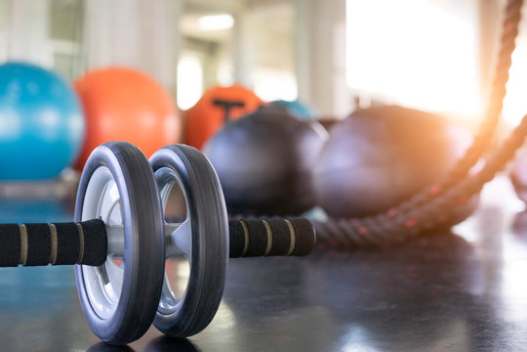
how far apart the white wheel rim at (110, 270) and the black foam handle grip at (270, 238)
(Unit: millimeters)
~165 millimeters
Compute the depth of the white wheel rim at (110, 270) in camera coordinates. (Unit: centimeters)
I'd estimate 85 centimeters.
